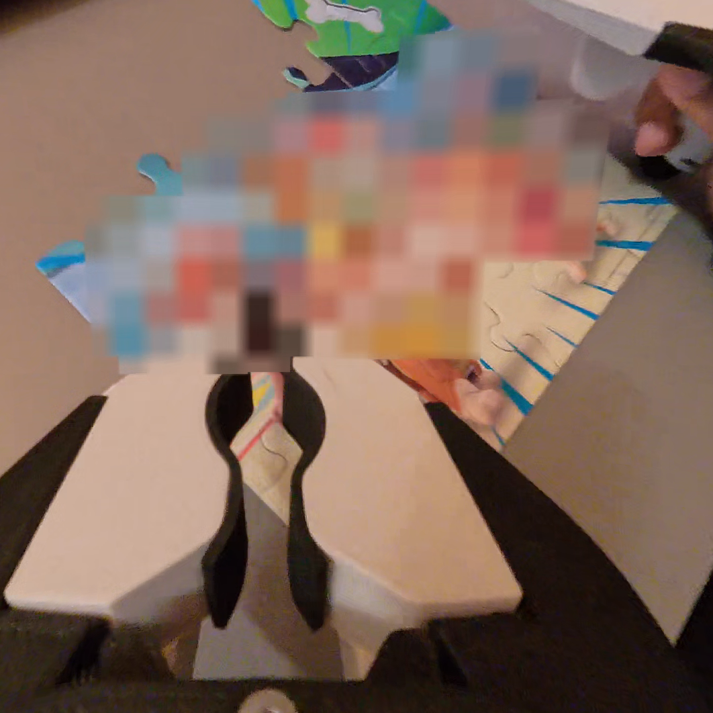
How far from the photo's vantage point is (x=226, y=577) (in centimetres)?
6.9

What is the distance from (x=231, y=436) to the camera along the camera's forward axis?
0.339ft

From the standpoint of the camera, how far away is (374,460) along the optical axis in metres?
0.086

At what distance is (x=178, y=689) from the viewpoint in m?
0.050

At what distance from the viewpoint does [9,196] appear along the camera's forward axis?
19.2cm

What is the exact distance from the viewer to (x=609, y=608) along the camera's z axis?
0.229ft

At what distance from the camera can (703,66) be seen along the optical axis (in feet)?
0.686

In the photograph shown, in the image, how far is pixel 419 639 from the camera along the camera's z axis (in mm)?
62

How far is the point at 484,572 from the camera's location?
7.1 cm
